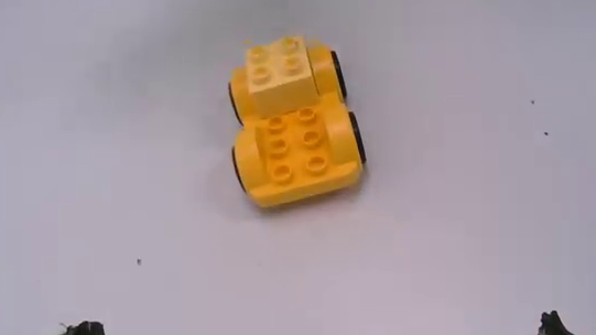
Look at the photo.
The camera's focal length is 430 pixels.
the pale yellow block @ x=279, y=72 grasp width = 3.1 centimetres
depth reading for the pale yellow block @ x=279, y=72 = 20.6 centimetres
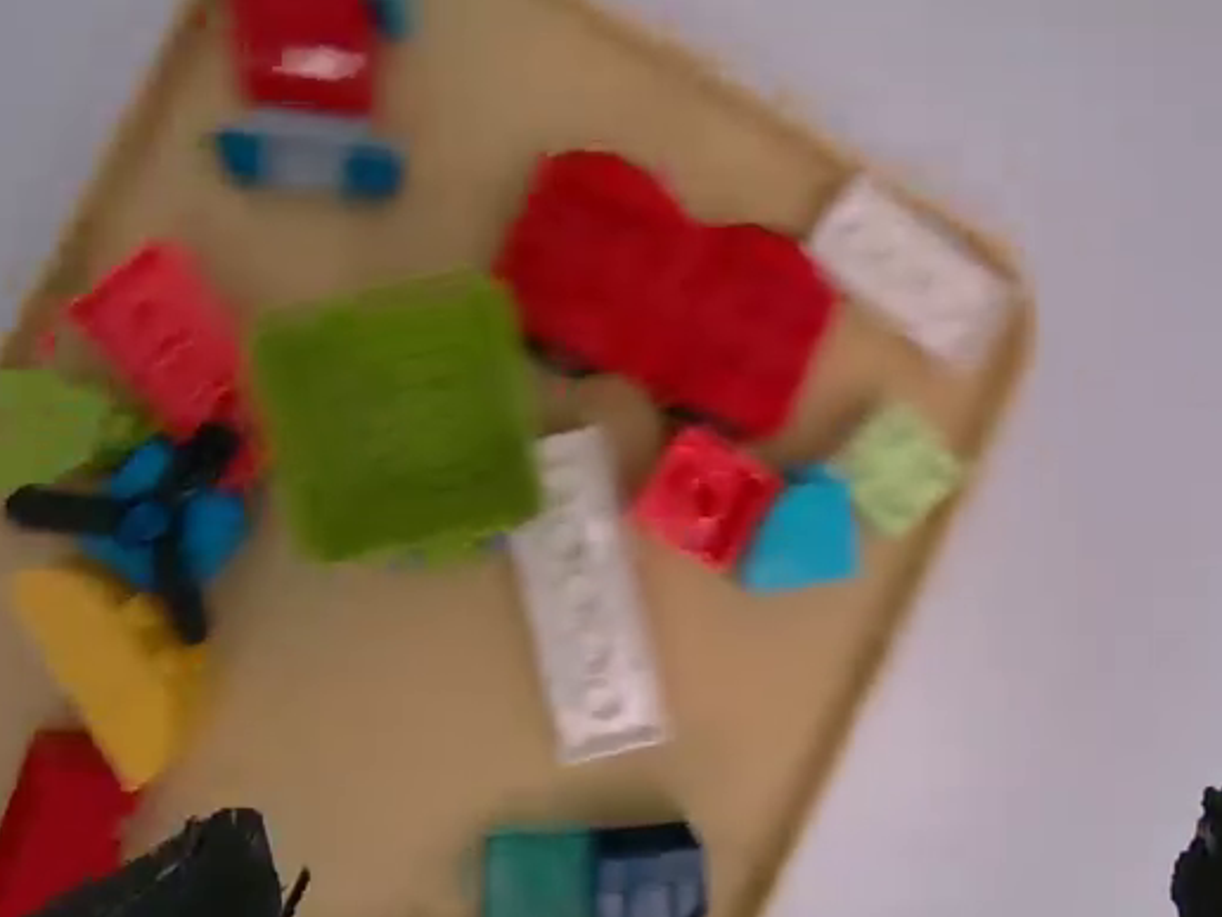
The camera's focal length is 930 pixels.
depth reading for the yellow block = 24.0 centimetres
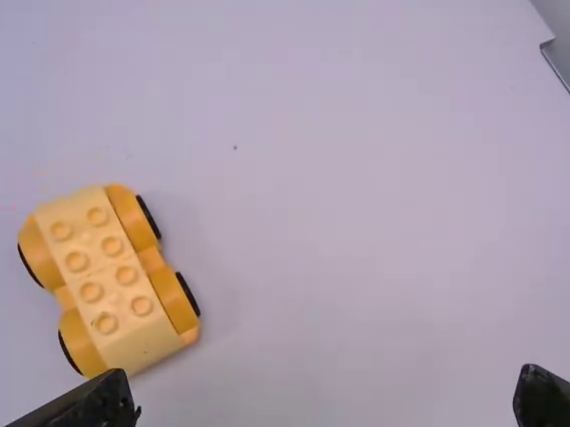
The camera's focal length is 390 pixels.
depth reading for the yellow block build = 17.8 centimetres
